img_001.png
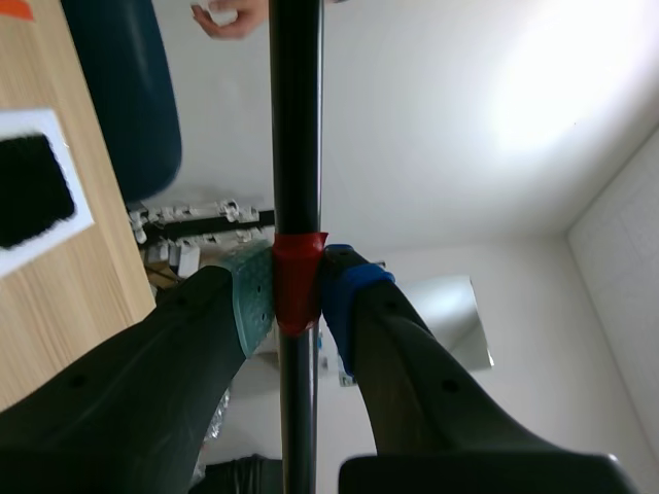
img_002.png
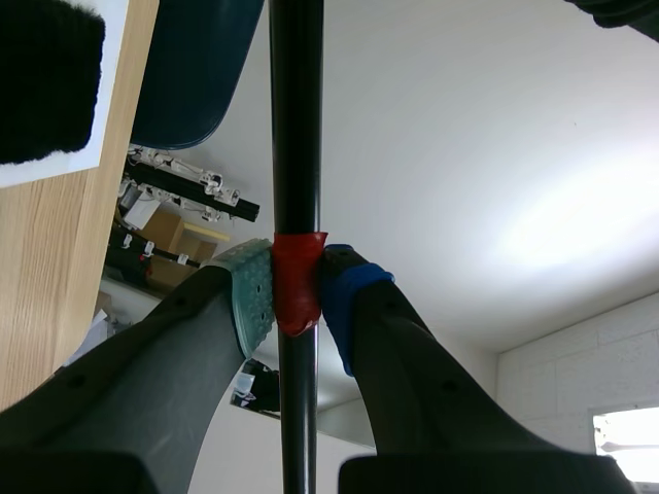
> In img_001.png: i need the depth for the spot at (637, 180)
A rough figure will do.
~2089 millimeters
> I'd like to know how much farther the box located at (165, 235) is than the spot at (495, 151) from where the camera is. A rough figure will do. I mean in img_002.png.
~779 millimeters
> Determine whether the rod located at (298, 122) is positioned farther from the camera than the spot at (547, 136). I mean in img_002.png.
no
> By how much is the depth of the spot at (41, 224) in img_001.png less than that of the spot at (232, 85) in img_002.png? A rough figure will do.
213 millimeters
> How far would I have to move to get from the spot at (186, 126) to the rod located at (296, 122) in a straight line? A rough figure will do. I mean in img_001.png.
~1693 millimeters
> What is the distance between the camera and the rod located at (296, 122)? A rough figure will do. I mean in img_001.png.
~104 millimeters
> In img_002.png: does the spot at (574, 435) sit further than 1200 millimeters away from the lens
yes
